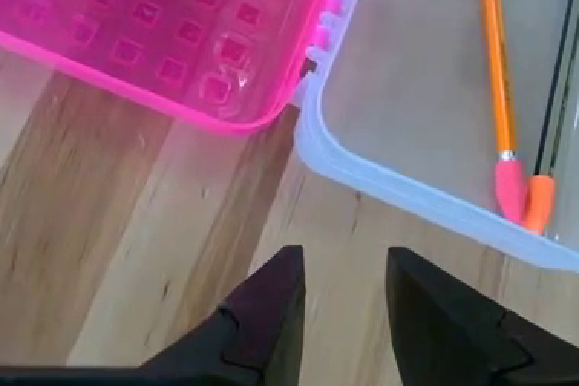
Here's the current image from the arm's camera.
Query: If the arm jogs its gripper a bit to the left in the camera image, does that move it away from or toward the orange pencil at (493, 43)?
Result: away from
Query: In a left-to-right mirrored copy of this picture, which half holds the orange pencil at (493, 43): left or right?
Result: left
